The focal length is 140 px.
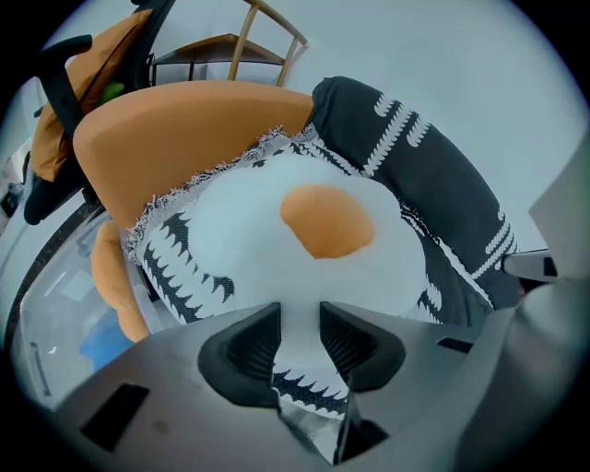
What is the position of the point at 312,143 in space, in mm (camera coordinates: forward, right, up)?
(401, 48, 304)

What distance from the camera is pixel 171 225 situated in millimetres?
157

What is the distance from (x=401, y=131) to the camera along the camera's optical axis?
0.301 meters

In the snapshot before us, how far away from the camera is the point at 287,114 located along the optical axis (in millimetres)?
277

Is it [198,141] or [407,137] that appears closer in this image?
[198,141]

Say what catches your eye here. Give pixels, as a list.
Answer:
- fried-egg pillow (323, 230)
- long orange bolster (185, 120)

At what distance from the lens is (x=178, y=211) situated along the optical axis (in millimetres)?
170

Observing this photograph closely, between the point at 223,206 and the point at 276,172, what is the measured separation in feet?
0.279

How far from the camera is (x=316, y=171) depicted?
21.5 centimetres

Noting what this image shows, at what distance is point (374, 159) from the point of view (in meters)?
0.376

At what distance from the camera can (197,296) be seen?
0.131 meters

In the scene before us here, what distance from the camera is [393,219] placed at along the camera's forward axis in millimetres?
207

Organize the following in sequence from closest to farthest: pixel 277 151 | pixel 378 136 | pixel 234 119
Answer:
pixel 234 119
pixel 277 151
pixel 378 136

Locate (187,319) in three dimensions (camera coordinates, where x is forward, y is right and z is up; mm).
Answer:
(120, -125, -94)

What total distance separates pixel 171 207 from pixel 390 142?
55.7 cm

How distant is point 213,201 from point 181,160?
4.46 inches

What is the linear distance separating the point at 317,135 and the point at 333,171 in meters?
0.276

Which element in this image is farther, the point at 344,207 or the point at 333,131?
the point at 333,131
